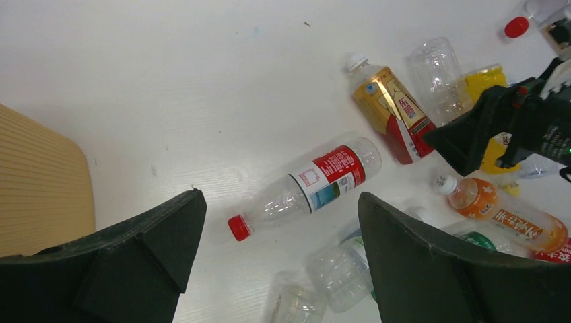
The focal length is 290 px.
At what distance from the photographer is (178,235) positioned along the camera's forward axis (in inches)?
4.53

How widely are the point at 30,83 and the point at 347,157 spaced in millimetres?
429

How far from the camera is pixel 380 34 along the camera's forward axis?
1.627ft

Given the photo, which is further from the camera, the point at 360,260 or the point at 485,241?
the point at 485,241

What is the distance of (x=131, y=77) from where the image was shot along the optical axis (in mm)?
406

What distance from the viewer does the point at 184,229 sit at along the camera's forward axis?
0.399 feet

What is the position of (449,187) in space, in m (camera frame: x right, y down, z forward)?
(0.242, 0.034, 0.439)

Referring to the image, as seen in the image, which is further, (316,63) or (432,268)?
(316,63)

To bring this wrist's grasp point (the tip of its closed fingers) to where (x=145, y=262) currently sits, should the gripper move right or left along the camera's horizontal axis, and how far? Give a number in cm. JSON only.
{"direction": "left", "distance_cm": 4.0}

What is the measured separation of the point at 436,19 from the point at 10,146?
620 mm

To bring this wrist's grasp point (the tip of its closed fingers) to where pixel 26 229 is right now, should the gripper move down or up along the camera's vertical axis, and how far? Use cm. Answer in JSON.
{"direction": "down", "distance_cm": 3.4}

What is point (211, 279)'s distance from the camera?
1.302 ft

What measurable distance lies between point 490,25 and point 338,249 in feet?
1.678

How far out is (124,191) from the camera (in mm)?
388

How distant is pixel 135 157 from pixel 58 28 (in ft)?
0.674

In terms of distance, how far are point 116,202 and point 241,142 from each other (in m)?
0.185

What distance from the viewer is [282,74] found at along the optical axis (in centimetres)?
45.2

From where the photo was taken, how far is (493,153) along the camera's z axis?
469 millimetres

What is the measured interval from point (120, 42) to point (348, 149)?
1.159ft

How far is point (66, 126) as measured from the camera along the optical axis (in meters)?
0.382

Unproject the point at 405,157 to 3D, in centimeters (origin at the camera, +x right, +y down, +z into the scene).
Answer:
(17.3, -1.0, 43.5)

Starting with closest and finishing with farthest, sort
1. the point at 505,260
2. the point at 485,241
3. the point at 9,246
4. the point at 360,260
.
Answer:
the point at 505,260 < the point at 9,246 < the point at 360,260 < the point at 485,241

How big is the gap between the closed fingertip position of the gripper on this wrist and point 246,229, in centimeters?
23.5

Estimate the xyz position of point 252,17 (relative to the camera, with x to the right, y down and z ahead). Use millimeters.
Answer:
(-57, -229, 453)

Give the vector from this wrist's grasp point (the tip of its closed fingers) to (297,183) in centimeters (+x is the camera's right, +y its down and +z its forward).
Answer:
(1.5, 0.7, 22.8)

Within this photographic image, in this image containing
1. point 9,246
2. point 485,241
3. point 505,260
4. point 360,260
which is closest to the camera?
point 505,260
